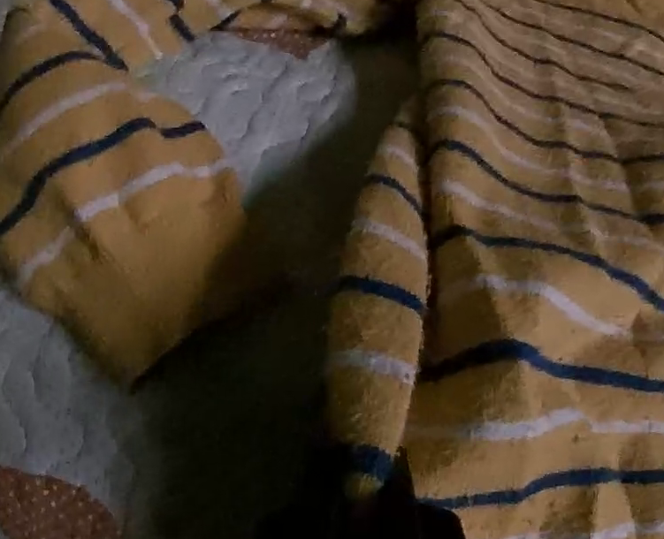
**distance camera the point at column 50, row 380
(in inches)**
7.1 in

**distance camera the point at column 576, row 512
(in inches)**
5.6 in

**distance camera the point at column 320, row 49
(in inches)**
10.6 in

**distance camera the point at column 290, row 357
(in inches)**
7.5 in

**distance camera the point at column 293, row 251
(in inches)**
7.9 in

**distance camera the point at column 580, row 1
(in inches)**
12.9 in

